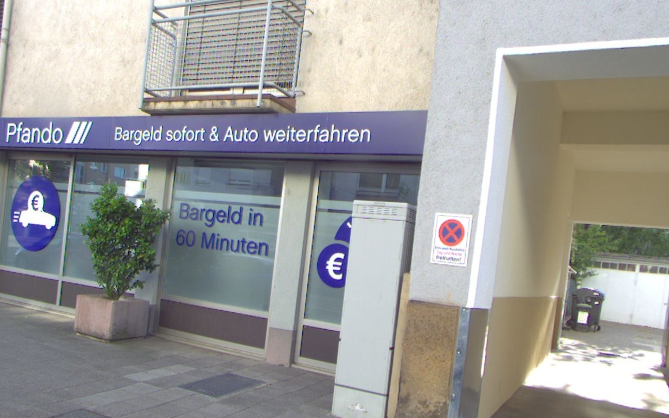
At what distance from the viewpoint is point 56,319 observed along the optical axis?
8.21 metres

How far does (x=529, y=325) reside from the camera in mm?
8005

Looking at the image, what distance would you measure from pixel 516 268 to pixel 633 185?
8.68 m

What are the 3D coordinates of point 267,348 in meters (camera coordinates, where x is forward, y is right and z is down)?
(6.85, -0.82, 1.65)

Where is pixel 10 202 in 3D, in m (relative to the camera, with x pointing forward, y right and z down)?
(9.49, -5.53, -0.12)

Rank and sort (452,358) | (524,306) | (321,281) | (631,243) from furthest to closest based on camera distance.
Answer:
(631,243), (524,306), (321,281), (452,358)

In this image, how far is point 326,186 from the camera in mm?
7241

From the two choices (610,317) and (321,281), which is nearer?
(321,281)

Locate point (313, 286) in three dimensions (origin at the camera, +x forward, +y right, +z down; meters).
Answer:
(6.96, -0.26, 0.92)

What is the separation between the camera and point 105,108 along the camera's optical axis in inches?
336

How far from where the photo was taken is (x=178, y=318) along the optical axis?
24.8 feet

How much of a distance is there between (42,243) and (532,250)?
7.39m

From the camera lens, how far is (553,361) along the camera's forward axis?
37.4 ft

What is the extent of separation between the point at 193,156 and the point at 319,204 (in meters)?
1.89

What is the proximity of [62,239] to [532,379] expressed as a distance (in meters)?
7.53

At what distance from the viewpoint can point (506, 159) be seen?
484 cm

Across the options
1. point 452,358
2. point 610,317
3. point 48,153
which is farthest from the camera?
point 610,317

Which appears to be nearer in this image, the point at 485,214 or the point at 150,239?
the point at 485,214

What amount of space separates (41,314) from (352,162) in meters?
5.46

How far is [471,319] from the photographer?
449 cm

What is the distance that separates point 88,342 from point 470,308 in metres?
4.80

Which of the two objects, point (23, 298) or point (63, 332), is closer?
point (63, 332)

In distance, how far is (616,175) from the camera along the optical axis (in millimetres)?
13746
